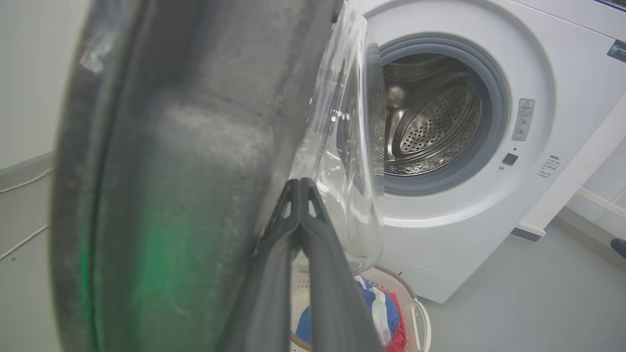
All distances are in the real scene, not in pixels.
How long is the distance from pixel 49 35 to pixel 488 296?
1557 millimetres

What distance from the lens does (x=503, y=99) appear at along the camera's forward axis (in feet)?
1.428

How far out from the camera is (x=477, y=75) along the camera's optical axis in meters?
0.439

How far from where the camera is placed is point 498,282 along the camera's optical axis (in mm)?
855

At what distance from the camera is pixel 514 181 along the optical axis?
0.487 m

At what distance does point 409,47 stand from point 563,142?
339 mm

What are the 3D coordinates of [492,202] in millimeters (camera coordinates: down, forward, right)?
(71, 513, 395)

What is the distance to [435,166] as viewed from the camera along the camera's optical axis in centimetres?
55.6

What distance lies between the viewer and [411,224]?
58.4cm

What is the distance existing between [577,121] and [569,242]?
4.388 ft

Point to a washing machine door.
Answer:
(195,146)

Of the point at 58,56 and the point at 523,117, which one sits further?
the point at 58,56

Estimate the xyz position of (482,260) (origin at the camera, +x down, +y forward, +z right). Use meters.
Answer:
(0.226, 0.583, 0.427)

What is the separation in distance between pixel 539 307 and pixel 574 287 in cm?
31.9

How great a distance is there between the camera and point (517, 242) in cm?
111.1

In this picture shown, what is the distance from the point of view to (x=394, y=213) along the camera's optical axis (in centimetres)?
59.3

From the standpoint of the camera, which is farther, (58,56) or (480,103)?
(58,56)

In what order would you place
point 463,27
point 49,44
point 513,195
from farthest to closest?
point 49,44, point 513,195, point 463,27
